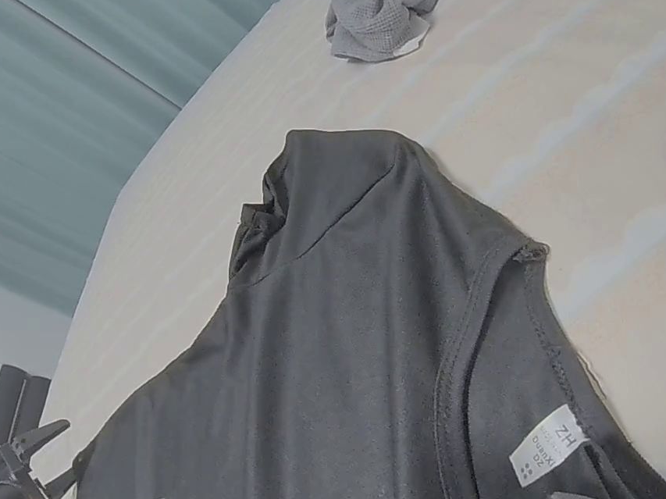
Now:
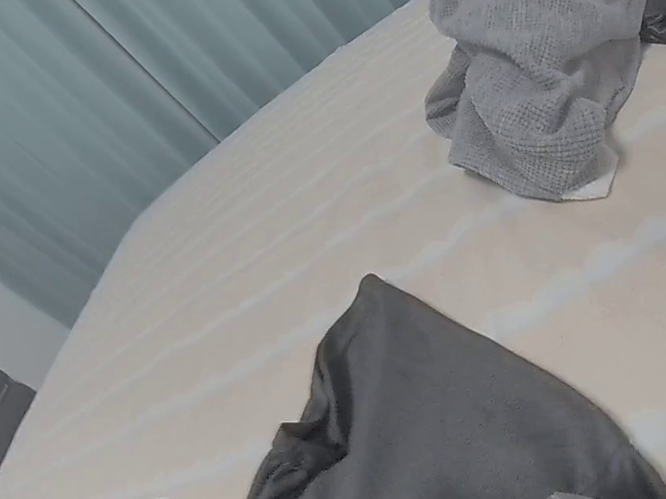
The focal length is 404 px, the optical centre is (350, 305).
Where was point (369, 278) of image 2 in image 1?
[291, 131]
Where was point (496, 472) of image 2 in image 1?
[350, 179]
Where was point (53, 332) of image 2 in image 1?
[61, 321]
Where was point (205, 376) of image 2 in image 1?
[201, 239]
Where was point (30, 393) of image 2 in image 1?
[48, 379]
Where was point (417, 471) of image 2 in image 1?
[317, 201]
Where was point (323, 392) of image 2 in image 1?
[269, 193]
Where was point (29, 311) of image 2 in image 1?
[35, 310]
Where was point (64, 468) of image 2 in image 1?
[103, 365]
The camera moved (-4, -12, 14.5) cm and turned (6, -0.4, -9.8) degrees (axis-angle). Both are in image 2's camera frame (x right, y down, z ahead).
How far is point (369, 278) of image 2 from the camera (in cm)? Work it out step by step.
Same point in image 1: (291, 131)
Lens distortion: too large to triangulate
Estimated depth ≈ 25.0 cm
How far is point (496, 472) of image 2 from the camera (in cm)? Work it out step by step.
Same point in image 1: (350, 179)
Lens distortion: too large to triangulate
Estimated depth ≈ 14.1 cm
